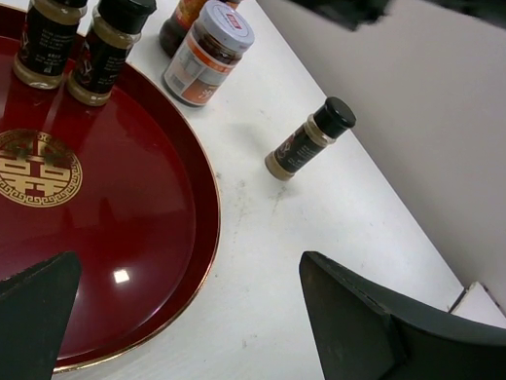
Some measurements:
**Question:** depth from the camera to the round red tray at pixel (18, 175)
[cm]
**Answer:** 26.9cm

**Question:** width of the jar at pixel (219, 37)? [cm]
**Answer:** 5.7cm

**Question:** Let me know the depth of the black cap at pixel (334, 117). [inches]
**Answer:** 15.2in

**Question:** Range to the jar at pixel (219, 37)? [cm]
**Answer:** 36.5cm

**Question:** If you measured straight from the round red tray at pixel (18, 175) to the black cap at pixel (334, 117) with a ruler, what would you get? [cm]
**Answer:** 30.0cm

